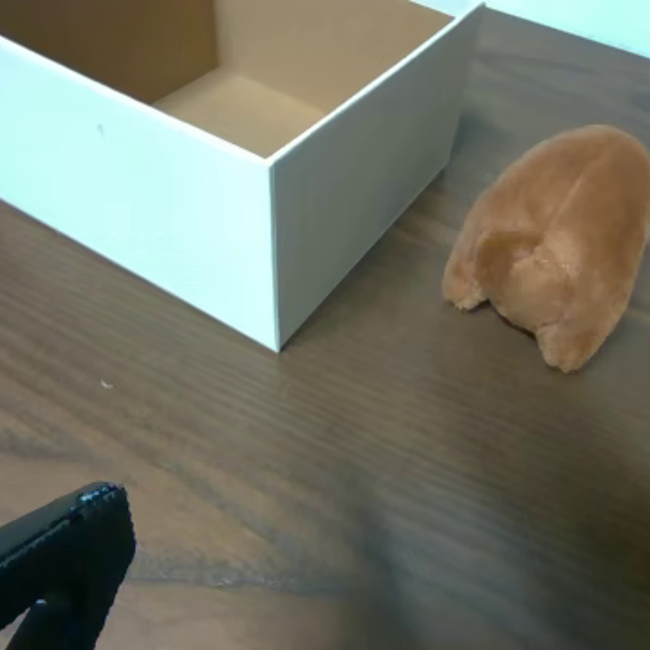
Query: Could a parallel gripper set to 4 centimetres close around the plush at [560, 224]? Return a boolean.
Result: False
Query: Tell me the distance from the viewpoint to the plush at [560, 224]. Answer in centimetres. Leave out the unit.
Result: 24.3
